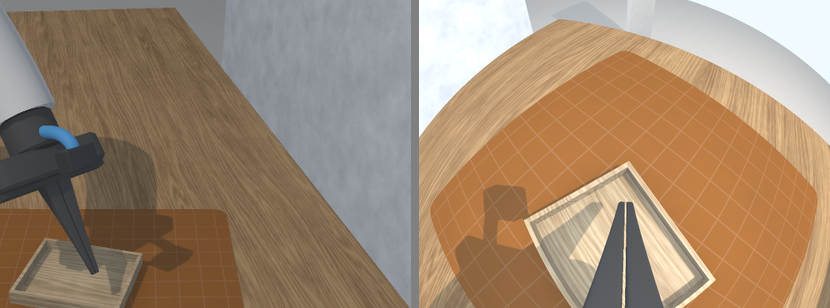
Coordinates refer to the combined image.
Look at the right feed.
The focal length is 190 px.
1. Estimate, in the real 3D scene, the distance from the spot at pixel [660, 284] to the tray at [586, 229].
[A] 12.3 centimeters
[B] 7.4 centimeters
[C] 4.4 centimeters
[B]
2. Can you tell how far the spot at pixel [606, 189] is from the camera?
[A] 7.3 centimeters
[B] 15.6 centimeters
[B]
3. I'd like the distance from the camera to the tray at [586, 229].
[A] 13.9 centimeters
[B] 9.3 centimeters
[C] 20.8 centimeters
[D] 6.2 centimeters
[A]
